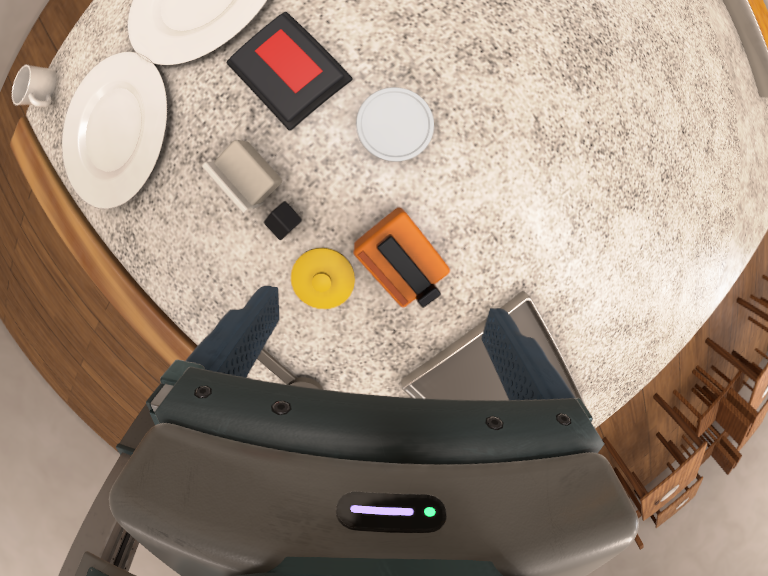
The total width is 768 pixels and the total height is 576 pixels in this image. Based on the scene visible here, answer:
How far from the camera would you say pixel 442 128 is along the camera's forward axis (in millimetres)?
385

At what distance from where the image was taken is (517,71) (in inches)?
13.92

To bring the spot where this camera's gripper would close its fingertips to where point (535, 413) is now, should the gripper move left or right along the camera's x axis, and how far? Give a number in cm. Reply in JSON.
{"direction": "right", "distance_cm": 4.0}

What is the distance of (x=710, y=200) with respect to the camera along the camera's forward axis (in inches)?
17.22

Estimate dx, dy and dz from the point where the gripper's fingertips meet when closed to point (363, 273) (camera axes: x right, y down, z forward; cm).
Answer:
(-2.9, -3.5, 29.4)

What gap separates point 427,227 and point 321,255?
0.504 feet

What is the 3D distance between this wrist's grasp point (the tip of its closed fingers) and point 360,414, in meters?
0.10

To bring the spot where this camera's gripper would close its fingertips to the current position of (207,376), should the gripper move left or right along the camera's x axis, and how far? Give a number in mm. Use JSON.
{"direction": "left", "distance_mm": 45}

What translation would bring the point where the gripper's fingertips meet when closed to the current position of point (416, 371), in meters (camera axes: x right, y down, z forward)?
(0.055, 0.127, 0.355)

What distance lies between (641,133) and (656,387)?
8.930ft

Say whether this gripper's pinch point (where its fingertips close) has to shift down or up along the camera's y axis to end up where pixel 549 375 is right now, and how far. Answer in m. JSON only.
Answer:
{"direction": "down", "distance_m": 0.020}

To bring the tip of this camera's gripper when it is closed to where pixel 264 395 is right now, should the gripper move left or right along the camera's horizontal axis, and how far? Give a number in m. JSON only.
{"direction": "left", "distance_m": 0.028}

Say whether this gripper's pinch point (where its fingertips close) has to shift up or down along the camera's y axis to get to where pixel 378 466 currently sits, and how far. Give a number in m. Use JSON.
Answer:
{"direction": "down", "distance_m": 0.021}

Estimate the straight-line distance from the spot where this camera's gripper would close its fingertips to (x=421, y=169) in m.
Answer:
0.30

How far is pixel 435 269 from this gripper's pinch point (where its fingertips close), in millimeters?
252

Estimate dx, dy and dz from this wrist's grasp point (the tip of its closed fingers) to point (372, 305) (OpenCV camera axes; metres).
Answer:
(-0.017, 0.013, 0.314)

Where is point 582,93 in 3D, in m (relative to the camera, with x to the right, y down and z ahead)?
(0.313, -0.307, 0.364)

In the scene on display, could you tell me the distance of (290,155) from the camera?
15.20 inches

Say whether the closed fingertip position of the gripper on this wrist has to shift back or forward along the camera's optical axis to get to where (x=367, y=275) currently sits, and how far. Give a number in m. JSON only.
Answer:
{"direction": "forward", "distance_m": 0.295}

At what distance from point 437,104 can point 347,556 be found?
17.67 inches
